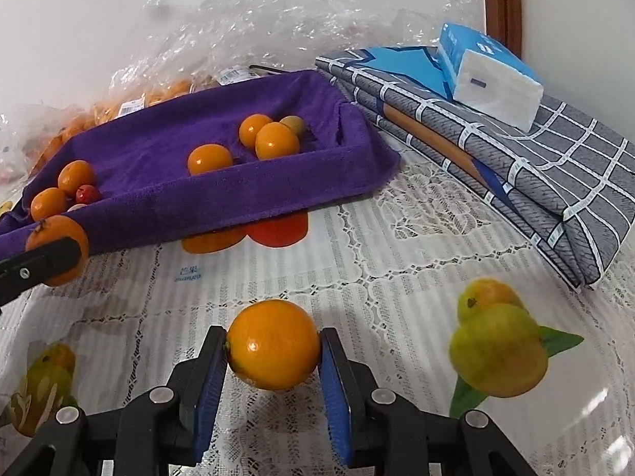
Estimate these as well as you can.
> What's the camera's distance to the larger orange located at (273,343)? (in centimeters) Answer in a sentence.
Seen from the camera, the larger orange located at (273,343) lies at a depth of 10.3 cm.
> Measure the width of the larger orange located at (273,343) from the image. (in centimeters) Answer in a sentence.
The width of the larger orange located at (273,343) is 3.3 cm.
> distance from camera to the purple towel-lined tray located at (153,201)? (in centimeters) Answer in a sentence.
Measured from the camera, the purple towel-lined tray located at (153,201) is 18.9 cm away.
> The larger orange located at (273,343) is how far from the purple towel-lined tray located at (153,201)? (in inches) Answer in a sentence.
In the real scene, the purple towel-lined tray located at (153,201) and the larger orange located at (273,343) are separated by 5.1 in, point to point.
